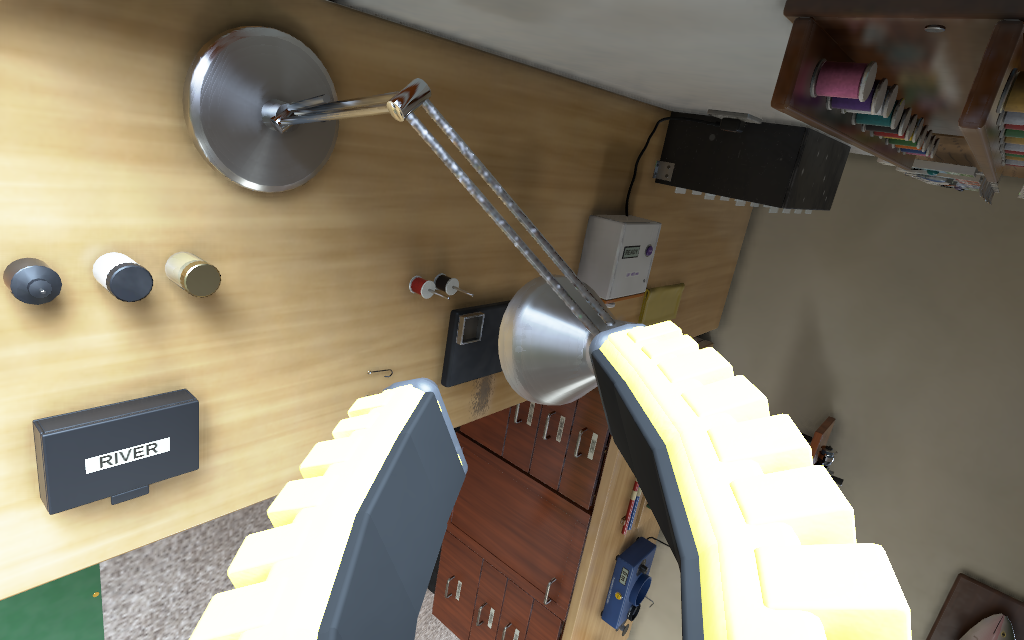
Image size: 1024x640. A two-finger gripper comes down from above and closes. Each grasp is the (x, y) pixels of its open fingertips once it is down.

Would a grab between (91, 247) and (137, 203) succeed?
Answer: No

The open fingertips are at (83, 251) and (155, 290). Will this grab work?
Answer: Yes

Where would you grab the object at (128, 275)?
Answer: [[95, 295], [143, 253]]

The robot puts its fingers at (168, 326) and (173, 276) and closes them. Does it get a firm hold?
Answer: No

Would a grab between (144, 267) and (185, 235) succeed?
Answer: No

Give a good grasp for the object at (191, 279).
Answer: [[171, 294], [207, 251]]

